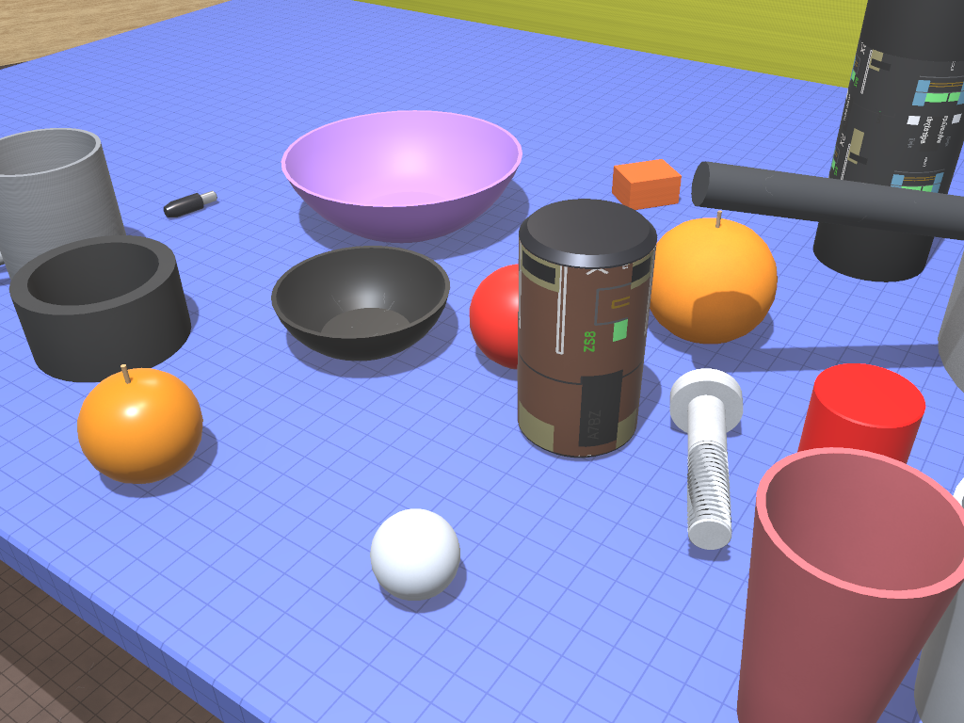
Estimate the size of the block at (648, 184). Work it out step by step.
Real size ~ 5.3 cm
Opposite edges: (612, 189), (680, 180)
Size in the image = sqrt((680 - 612)**2 + (189 - 180)**2) = 69 px
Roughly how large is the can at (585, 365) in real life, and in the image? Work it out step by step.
Real size ~ 13.2 cm
Opposite edges: (584, 457), (588, 199)
Size in the image = sqrt((588 - 584)**2 + (457 - 199)**2) = 258 px
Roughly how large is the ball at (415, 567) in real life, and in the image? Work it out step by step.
Real size ~ 3.8 cm
Opposite edges: (415, 508), (415, 600)
Size in the image = 600 - 508 = 92 px
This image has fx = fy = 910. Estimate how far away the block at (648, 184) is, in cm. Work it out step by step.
Depth = focal length * real size / size in the image = 910 * 5.3 / 69 = 69.9 cm
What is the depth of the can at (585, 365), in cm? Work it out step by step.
Depth = focal length * real size / size in the image = 910 * 13.2 / 258 = 46.6 cm
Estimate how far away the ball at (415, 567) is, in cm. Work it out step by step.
Depth = focal length * real size / size in the image = 910 * 3.8 / 92 = 37.6 cm
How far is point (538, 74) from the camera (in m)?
0.982
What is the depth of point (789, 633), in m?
0.294
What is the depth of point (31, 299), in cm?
52.8
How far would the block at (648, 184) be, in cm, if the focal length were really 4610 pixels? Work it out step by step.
Depth = focal length * real size / size in the image = 4610 * 5.3 / 69 = 354.1 cm
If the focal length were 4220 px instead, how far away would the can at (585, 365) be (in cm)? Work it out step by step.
Depth = focal length * real size / size in the image = 4220 * 13.2 / 258 = 215.9 cm
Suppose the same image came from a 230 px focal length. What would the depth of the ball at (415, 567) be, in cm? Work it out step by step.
Depth = focal length * real size / size in the image = 230 * 3.8 / 92 = 9.5 cm
